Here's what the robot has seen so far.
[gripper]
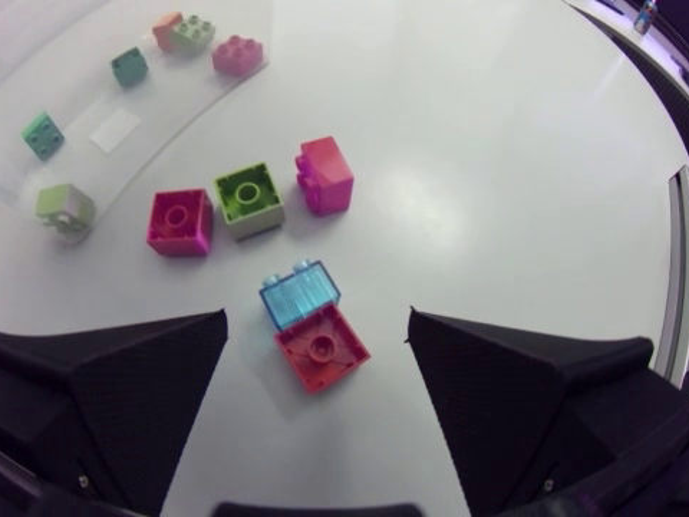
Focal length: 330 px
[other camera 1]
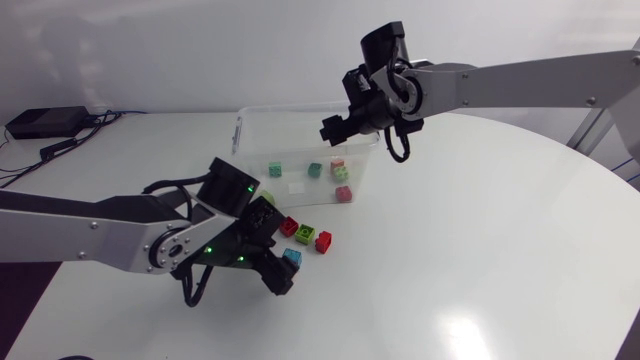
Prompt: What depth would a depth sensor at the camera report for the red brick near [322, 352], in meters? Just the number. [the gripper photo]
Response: 0.147

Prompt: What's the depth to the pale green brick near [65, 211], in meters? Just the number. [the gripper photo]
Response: 0.142

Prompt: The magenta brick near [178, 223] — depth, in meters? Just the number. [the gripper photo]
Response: 0.166

